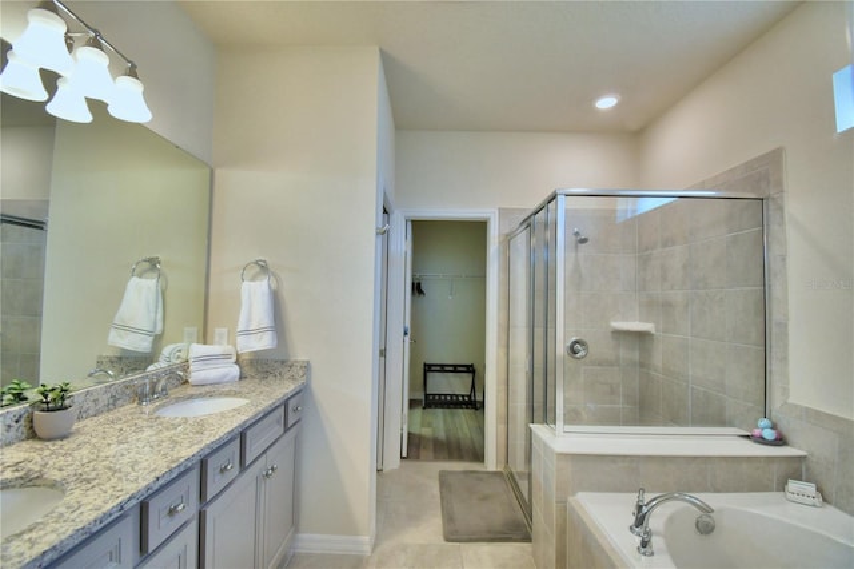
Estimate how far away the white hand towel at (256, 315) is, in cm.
173.3
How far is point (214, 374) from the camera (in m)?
1.658
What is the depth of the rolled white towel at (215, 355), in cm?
167.0
